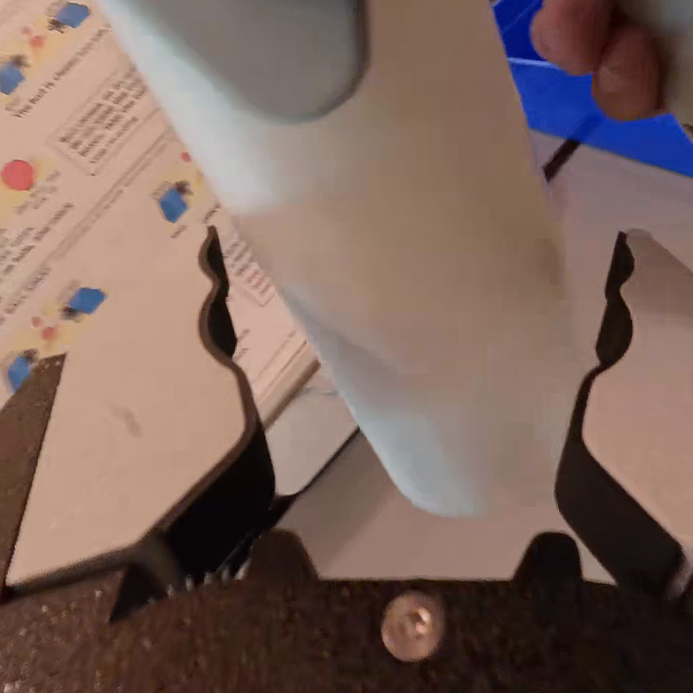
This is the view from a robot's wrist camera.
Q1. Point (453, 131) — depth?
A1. 87 mm.

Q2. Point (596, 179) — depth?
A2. 376 mm.

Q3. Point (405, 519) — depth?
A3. 353 mm.

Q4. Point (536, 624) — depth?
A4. 52 mm.

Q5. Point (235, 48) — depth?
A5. 67 mm.

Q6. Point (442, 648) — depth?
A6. 52 mm.

